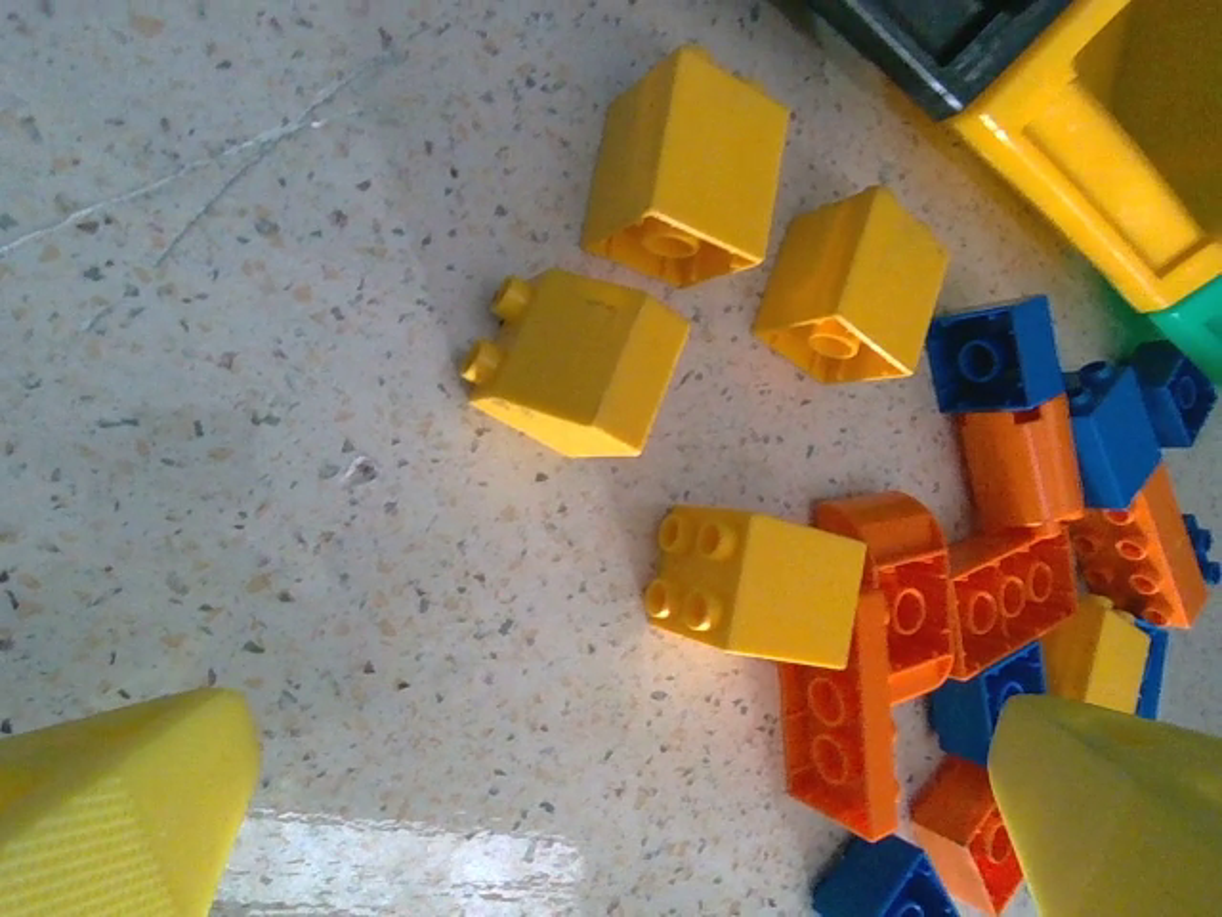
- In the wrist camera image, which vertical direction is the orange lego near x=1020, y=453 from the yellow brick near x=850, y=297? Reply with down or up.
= down
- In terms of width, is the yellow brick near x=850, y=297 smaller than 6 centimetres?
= yes
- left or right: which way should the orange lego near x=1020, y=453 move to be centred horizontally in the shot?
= left
